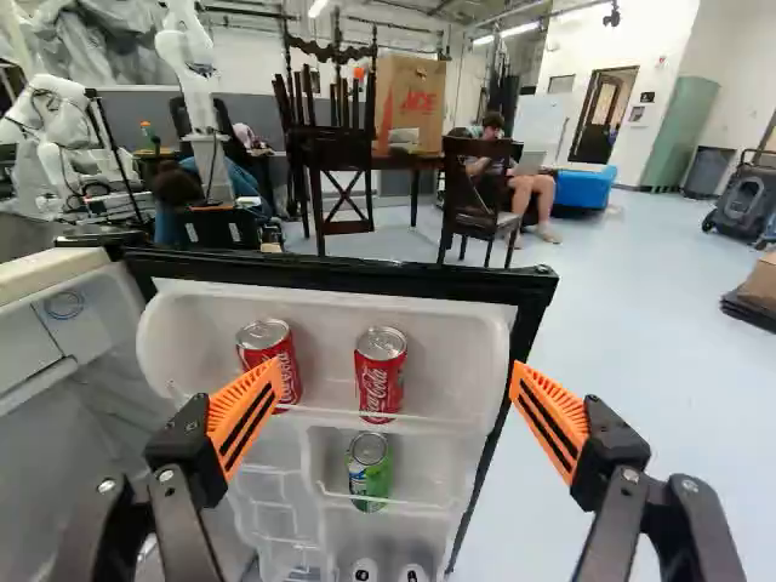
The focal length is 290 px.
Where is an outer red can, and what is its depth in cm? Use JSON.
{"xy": [380, 378], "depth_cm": 28.9}
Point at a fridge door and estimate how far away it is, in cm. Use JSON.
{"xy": [353, 274], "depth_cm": 29.4}
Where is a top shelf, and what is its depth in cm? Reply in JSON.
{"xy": [441, 424], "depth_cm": 31.2}
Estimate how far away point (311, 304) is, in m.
0.315
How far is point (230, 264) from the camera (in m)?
0.300
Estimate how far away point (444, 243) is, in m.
1.991
